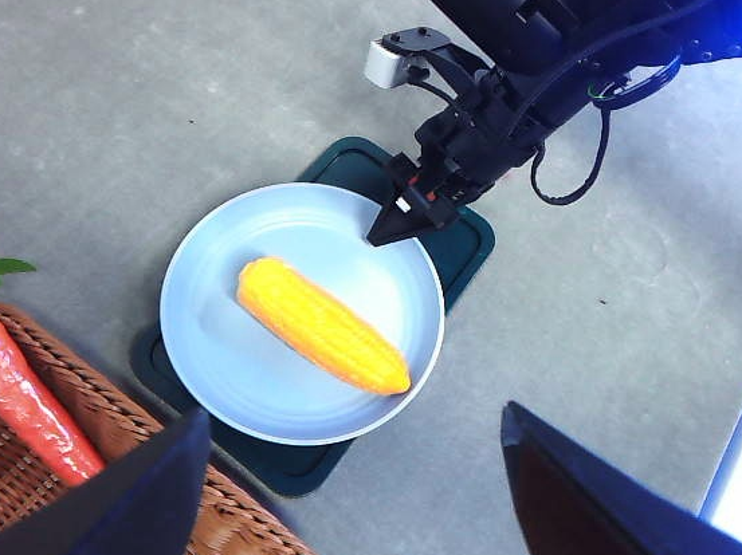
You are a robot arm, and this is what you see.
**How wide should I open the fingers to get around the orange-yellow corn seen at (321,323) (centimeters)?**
Around 4.5 centimeters across.

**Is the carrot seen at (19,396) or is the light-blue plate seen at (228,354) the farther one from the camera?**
The light-blue plate is the more distant one.

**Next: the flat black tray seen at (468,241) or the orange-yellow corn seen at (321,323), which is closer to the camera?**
That would be the orange-yellow corn.

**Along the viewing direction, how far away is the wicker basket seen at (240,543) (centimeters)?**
Estimated at 35.6 centimeters.

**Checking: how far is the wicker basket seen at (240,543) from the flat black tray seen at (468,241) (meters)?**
I'd say 0.283 meters.

